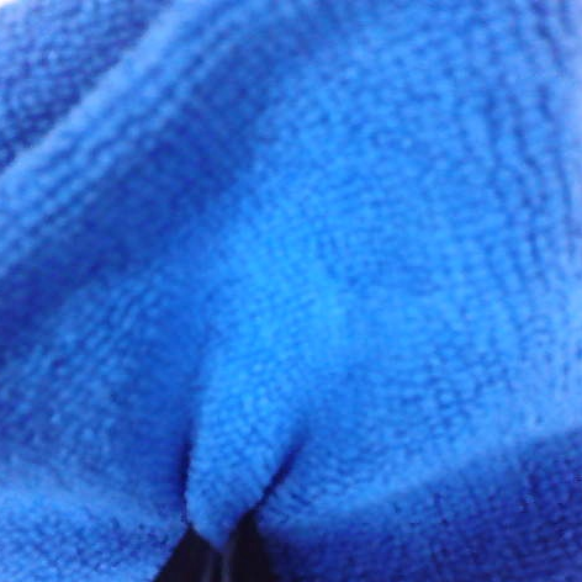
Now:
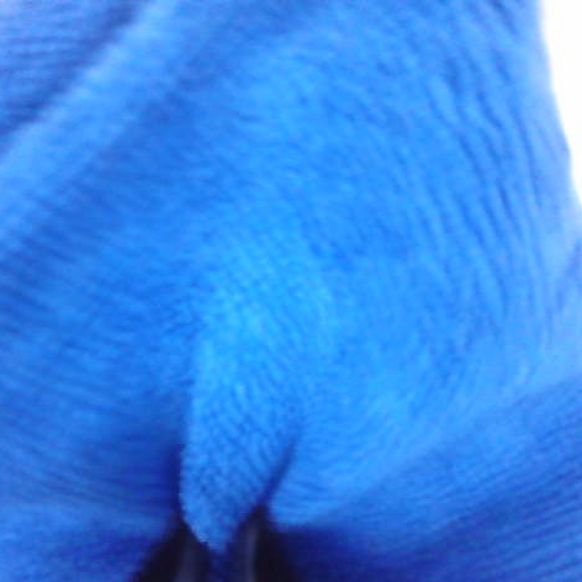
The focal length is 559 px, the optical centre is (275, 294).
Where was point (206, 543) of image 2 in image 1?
moved
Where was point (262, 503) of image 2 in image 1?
moved
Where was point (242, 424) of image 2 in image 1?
moved
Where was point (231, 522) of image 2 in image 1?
moved
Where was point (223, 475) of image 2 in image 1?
moved
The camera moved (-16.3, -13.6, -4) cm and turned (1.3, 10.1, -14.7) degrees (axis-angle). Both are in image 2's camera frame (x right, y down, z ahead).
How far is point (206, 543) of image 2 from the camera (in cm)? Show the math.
Same point in image 1: it moved, so can't triangulate
Depth ≈ 8.2 cm
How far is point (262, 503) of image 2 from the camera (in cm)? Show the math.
Same point in image 1: it moved, so can't triangulate
Depth ≈ 8.6 cm
